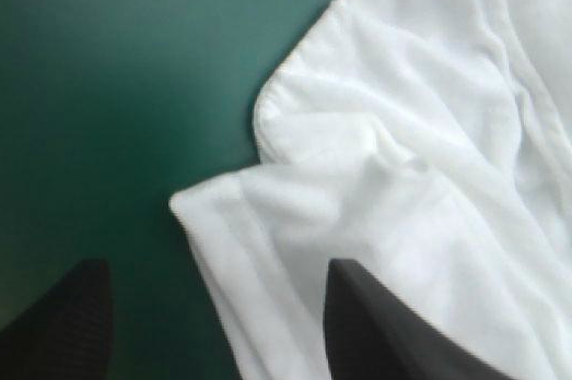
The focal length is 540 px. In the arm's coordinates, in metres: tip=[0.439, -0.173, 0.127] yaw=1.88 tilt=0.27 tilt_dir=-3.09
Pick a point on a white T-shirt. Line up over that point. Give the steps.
White T-shirt: pixel (412, 125)
Going straight down, the gripper lands at: (216, 260)
Offset right in the image ≈ 0.056 m
Offset up in the image ≈ 0.035 m
Image right, in the arm's axes = (cos(yaw), sin(yaw)) = (cos(1.88), sin(1.88)) = (-0.304, 0.953)
Image up, in the arm's axes = (-sin(yaw), cos(yaw)) = (-0.953, -0.304)
Move = offset right × image right + offset up × image up = 0.056 × (-0.304, 0.953) + 0.035 × (-0.953, -0.304) = (-0.050, 0.043) m
Goal = tip + move = (0.439, -0.173) + (-0.050, 0.043) = (0.389, -0.130) m
Length of the move = √((-0.050)² + 0.043²) = 0.066 m
Lined up before the move (within 0.02 m)? 0.066 ≥ 0.02, so no
